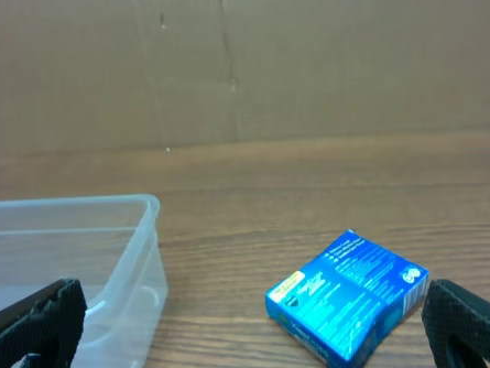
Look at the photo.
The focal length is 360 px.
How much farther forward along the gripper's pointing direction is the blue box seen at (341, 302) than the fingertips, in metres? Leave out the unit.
0.134

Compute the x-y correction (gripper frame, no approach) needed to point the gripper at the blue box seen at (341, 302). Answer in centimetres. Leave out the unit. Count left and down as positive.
(-7.0, 13.5)

